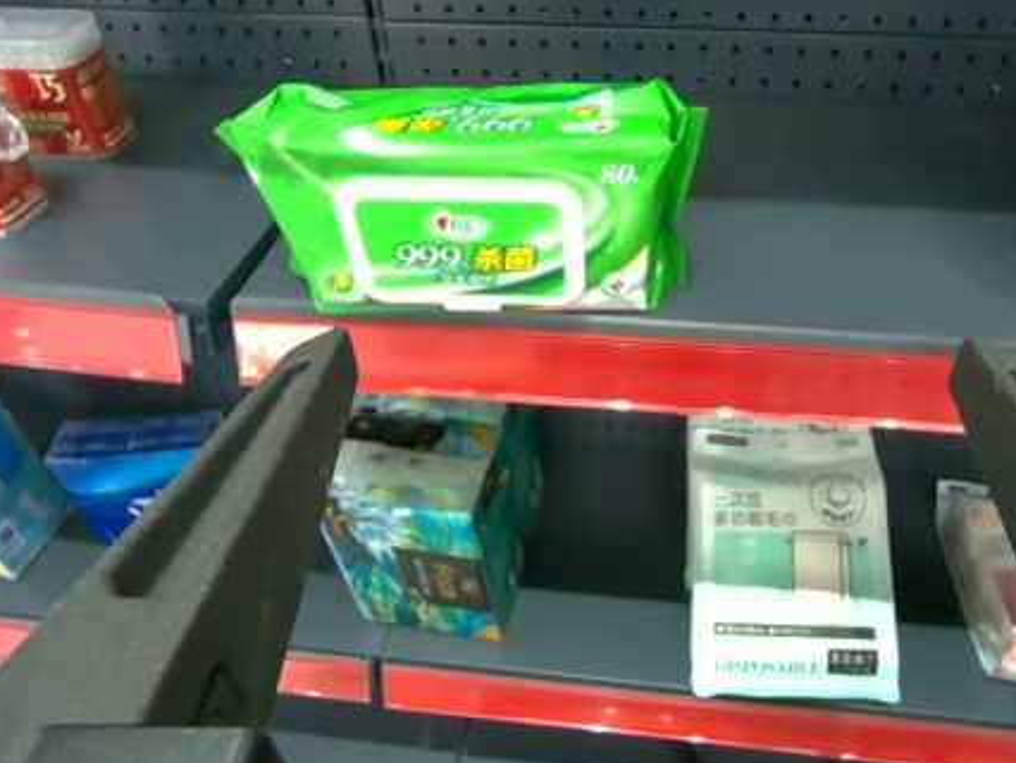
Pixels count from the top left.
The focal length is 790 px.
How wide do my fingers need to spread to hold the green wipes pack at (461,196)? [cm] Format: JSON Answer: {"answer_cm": 10.4}
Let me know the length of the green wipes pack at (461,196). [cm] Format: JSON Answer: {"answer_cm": 19.3}
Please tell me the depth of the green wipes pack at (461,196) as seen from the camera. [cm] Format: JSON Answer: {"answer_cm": 34.5}
